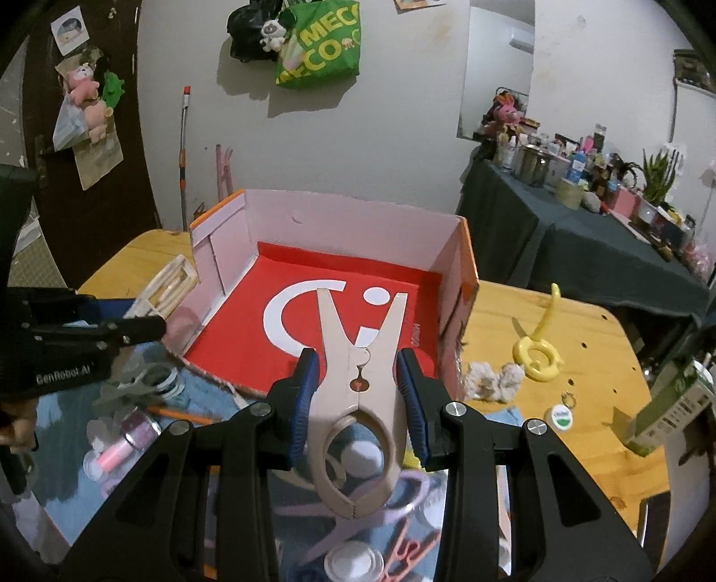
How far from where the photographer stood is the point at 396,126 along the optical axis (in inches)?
39.73

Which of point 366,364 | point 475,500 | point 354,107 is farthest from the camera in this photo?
point 354,107

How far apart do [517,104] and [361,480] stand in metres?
1.302

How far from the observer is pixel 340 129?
1.053 meters

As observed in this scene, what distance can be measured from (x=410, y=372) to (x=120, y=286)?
476mm

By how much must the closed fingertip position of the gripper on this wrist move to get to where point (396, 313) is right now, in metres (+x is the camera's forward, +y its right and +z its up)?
(0.003, 0.019, 0.023)

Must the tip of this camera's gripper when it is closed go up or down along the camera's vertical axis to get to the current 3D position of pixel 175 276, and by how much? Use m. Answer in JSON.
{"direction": "up", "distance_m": 0.044}

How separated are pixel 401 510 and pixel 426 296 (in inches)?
9.96

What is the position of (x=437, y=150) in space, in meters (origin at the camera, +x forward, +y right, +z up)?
(1.043, 0.350, 0.579)

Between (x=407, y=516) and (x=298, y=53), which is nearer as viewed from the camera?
(x=407, y=516)

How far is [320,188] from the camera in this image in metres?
1.235

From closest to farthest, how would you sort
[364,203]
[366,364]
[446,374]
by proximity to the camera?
[366,364] → [446,374] → [364,203]

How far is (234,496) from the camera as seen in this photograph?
0.041 meters

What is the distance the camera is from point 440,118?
0.953 meters

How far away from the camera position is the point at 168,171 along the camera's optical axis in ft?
4.138

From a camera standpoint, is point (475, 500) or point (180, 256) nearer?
point (475, 500)

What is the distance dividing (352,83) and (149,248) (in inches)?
38.81

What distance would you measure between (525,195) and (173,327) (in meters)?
0.807

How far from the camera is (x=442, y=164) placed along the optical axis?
1080 mm

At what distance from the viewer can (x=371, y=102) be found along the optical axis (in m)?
0.962

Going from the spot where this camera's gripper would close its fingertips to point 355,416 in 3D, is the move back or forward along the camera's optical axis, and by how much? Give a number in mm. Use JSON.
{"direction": "back", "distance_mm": 30}

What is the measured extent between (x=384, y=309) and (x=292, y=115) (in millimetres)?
1103

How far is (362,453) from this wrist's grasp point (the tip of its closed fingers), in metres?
0.100

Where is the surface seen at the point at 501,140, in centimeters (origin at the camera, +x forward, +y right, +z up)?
(82.6, 54.4, 54.2)

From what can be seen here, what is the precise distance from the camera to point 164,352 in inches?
8.95

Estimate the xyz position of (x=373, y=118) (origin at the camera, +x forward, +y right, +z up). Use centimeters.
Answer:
(100.4, 7.4, 69.7)

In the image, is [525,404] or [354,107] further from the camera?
[354,107]
